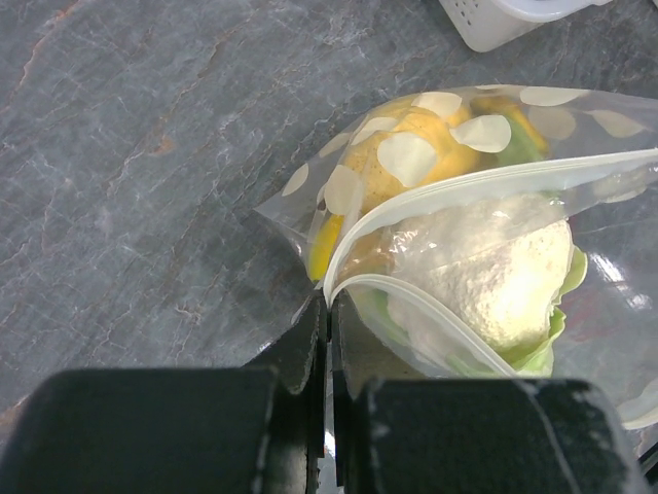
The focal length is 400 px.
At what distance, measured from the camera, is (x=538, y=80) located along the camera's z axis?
1.192 feet

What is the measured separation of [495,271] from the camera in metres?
0.173

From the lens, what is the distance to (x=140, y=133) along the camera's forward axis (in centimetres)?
33.5

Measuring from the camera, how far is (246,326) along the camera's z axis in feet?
1.047

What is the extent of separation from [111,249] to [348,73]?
24.8 cm

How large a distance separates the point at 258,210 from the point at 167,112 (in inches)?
4.57

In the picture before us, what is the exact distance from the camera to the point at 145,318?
1.035 ft

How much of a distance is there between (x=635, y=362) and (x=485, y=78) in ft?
0.902

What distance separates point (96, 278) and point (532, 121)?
1.059 feet

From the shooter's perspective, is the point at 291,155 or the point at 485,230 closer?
the point at 485,230

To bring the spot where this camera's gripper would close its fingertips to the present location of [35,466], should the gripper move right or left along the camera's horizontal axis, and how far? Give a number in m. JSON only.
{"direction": "left", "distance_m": 0.020}

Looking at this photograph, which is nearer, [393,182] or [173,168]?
[393,182]

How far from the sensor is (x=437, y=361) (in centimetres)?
17.5

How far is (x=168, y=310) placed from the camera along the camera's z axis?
1.041 ft

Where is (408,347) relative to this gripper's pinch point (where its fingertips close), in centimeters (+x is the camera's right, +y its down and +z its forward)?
(3.4, 2.5, 2.8)

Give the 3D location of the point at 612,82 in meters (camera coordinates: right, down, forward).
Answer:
(0.255, -0.152, 0.367)

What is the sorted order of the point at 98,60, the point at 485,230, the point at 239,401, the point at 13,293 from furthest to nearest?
the point at 98,60 > the point at 13,293 > the point at 485,230 > the point at 239,401

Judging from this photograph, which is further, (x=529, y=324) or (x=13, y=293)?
(x=13, y=293)

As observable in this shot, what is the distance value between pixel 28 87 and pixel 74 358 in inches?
9.00

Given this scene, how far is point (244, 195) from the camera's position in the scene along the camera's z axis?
333 mm

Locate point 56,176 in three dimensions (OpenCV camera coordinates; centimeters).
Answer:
(-22.8, -5.9, 32.6)

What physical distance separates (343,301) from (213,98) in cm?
27.7

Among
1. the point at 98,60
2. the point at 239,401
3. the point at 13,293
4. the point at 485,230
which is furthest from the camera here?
the point at 98,60

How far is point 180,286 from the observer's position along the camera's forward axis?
0.320m

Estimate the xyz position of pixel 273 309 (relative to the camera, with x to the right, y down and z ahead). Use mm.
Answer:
(-49, 48, 322)

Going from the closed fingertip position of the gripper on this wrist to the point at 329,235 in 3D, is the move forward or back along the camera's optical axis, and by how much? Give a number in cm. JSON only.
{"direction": "forward", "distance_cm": 5.5}

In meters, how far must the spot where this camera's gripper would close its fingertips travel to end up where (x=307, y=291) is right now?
0.178
